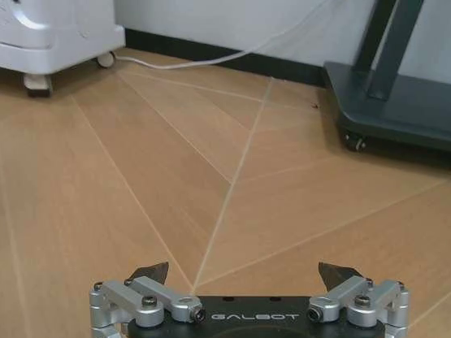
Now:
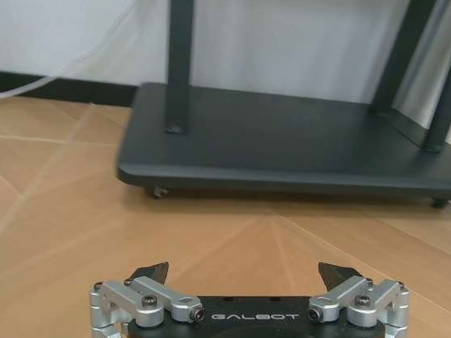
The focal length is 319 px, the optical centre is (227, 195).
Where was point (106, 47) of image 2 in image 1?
[299, 29]
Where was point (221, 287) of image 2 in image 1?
[429, 219]
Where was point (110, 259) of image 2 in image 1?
[333, 182]
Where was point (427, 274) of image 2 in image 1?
out of view
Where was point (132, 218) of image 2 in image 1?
[338, 160]
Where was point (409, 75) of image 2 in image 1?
out of view
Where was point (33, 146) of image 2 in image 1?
[242, 101]
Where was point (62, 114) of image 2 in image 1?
[253, 82]
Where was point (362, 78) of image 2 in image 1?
out of view
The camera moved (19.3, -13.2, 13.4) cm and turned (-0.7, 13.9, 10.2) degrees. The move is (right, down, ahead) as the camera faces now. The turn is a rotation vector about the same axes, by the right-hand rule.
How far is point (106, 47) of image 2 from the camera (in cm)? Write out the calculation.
In image 1: (299, 29)
Lens distortion: small
Without the rotation = (299, 29) rotated by (0.7, -13.9, -10.2) degrees = (191, 23)
Disparity in x = 191 − 106 = 85 px
Pixels from centre = 191 − 227 = -36 px
Depth = (focal length × move right − pixels from centre × move ahead) / disparity = (319 × 19.3 − (-36) × 13.4) / 85 = (6156.7 − (-482.4)) / 85 = 6639.1 / 85 = 78.1 cm
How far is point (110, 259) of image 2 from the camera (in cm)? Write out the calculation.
In image 1: (333, 182)
Lens distortion: small
Without the rotation = (333, 182) rotated by (0.7, -13.9, -10.2) degrees = (248, 168)
Disparity in x = 248 − 110 = 138 px
Pixels from centre = 248 − 227 = 21 px
Depth = (focal length × move right − pixels from centre × move ahead) / disparity = (319 × 19.3 − 21 × 13.4) / 138 = (6156.7 − 281.4) / 138 = 5875.3 / 138 = 42.6 cm
